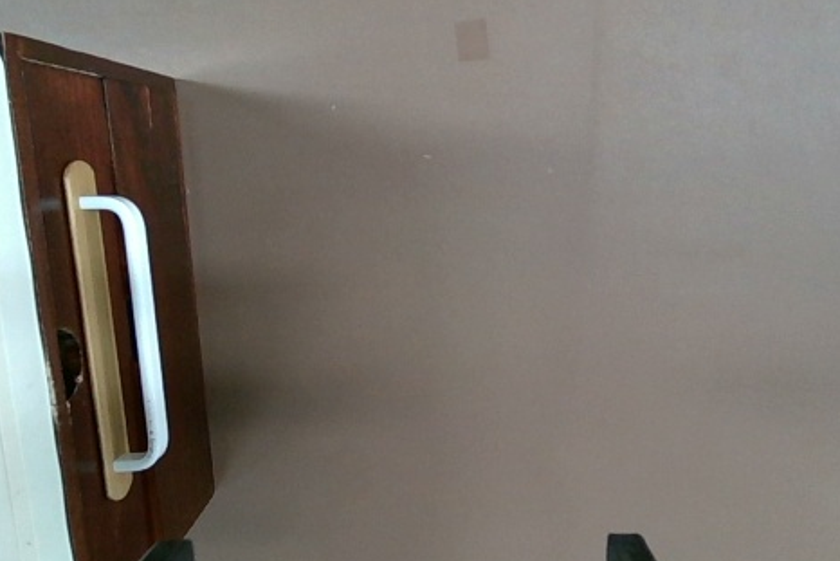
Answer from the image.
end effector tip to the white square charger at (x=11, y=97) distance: White square charger not found
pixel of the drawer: (x=182, y=318)
